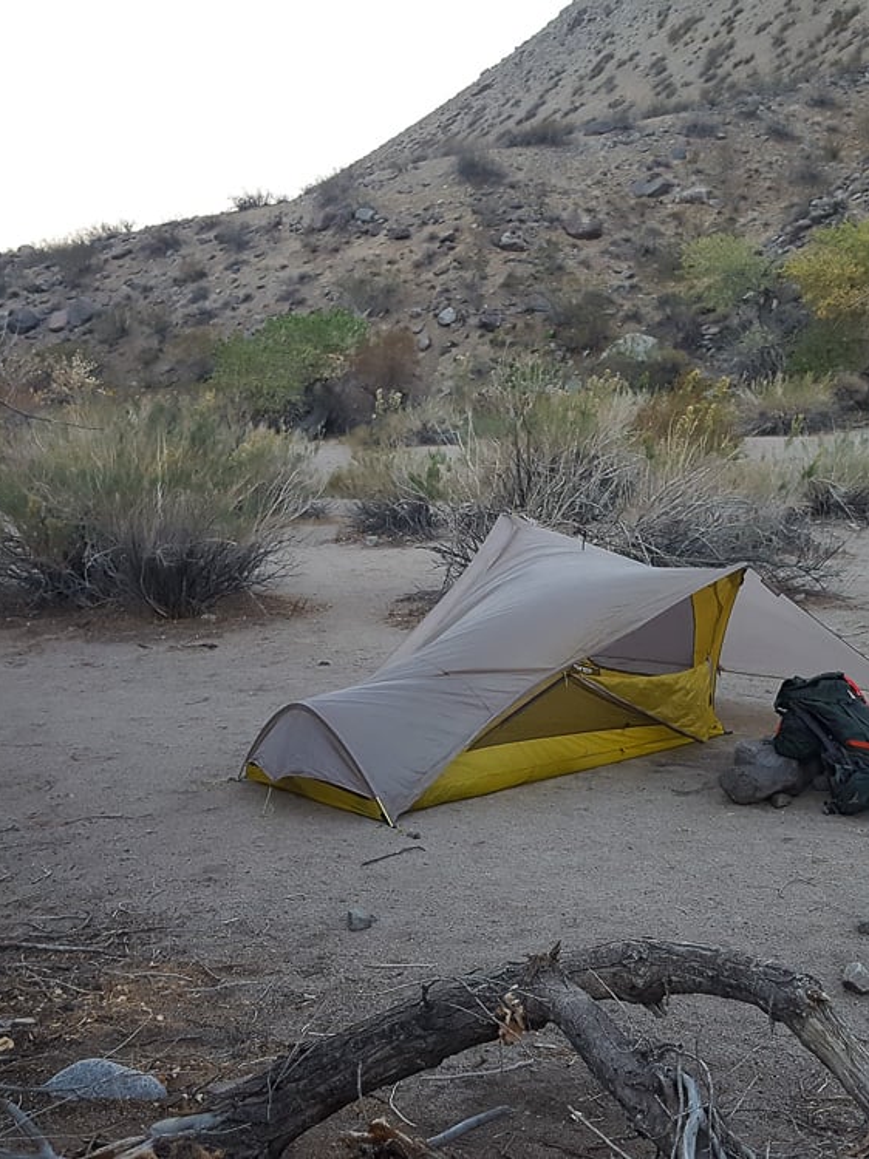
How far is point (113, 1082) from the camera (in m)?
3.232
